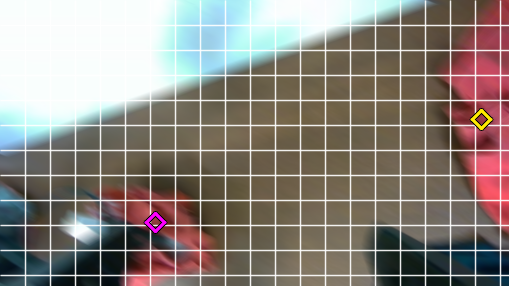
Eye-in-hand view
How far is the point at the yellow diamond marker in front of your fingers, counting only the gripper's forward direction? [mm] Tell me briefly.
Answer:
Looks like 210mm.
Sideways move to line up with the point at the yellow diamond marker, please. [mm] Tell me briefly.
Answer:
263mm right.
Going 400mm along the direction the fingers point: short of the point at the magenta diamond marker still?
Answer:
No.
